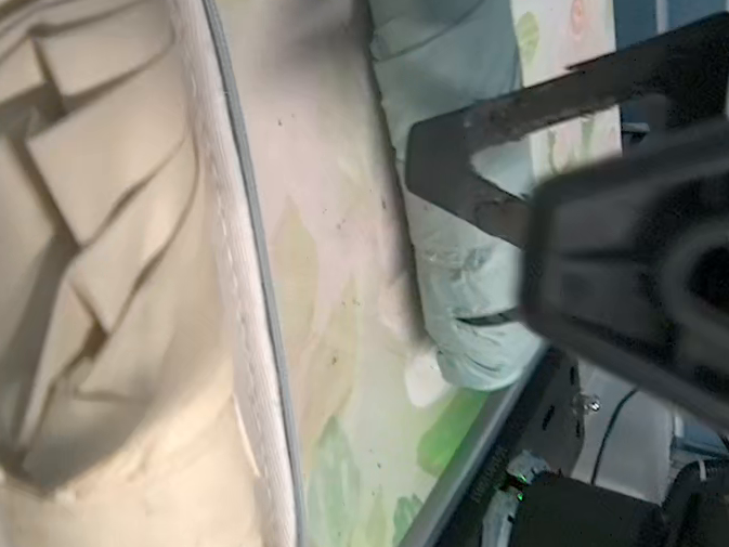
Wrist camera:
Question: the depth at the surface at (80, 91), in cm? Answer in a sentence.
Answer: The camera sees the surface at (80, 91) at a depth of 10.9 centimetres.

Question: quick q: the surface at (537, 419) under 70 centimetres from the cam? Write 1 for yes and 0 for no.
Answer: 1

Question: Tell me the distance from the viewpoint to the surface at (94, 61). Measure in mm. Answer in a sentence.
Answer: The depth of the surface at (94, 61) is 110 millimetres.

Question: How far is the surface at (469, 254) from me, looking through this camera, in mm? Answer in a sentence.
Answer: The camera sees the surface at (469, 254) at a depth of 230 millimetres.

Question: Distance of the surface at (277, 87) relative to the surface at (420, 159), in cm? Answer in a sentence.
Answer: Measured point to point, the surface at (420, 159) and the surface at (277, 87) are 4.5 centimetres apart.

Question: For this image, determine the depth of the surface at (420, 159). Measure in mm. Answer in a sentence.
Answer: From where the picture was taken, the surface at (420, 159) is about 171 millimetres away.

